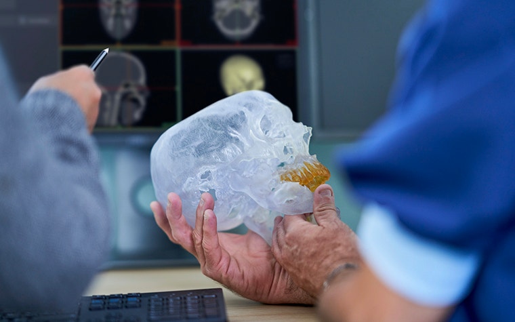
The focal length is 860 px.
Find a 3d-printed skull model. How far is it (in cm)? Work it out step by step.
Position in the image: (238, 163)
Opposite edges: (150, 156), (328, 171)
Size in the image = √((328 - 150)² + (171 - 156)²) = 179 px
Real size ≈ 19.5 cm
Distance = focal length × real size / size in the image = 860 × 19.5 / 179 = 93.7 cm
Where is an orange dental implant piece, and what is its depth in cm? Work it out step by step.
Position in the image: (306, 173)
Opposite edges: (281, 172), (330, 173)
Size in the image = √((330 - 281)² + (173 - 172)²) = 49 px
Real size ≈ 5.2 cm
Distance = focal length × real size / size in the image = 860 × 5.2 / 49 = 91.3 cm
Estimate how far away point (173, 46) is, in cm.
131.2
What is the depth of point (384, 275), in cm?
63.5
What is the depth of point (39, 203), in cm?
68.8
